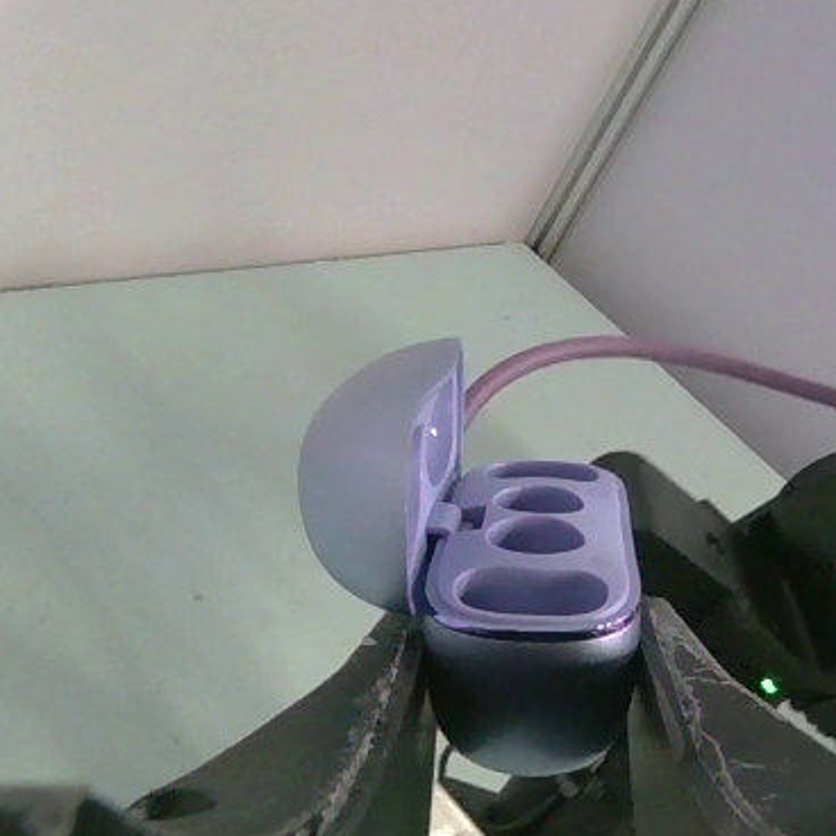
the lid at (387,425) width, estimated ... 0.022 m
the lid at (387,425) distance from lens ... 0.127 m
the charging case at (487,550) depth (from camera) ... 0.123 m
